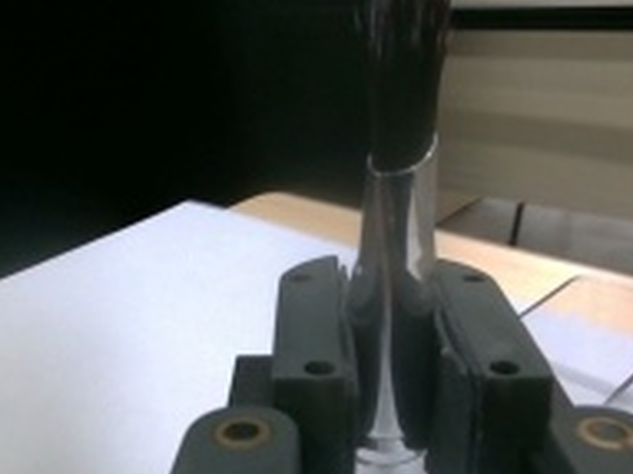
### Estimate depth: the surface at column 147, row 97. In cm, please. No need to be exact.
150cm

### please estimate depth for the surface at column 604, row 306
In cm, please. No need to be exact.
47cm

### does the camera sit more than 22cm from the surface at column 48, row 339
Yes

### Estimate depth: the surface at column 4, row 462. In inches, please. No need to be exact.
14in

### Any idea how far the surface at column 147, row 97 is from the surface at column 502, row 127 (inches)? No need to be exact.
31in

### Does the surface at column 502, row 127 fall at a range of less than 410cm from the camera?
Yes

